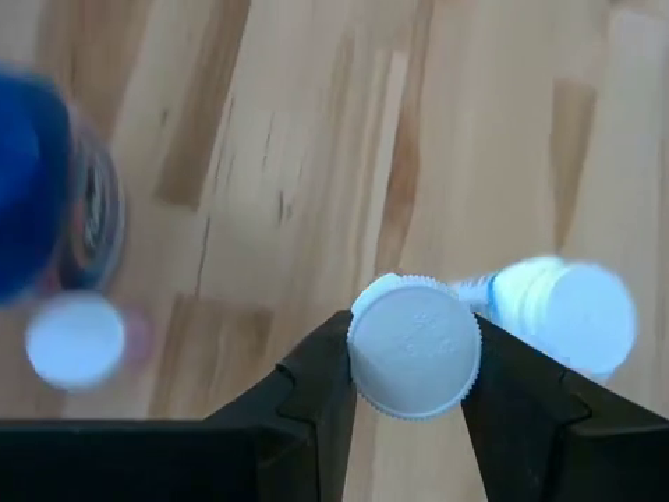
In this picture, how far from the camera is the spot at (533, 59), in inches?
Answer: 10.5in.
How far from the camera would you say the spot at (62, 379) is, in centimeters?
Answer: 14.1cm.
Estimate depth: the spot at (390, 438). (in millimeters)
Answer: 219mm.
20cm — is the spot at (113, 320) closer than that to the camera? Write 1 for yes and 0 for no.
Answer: 1
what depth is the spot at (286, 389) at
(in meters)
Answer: 0.067m.
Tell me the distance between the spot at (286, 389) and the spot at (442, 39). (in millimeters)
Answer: 249mm.
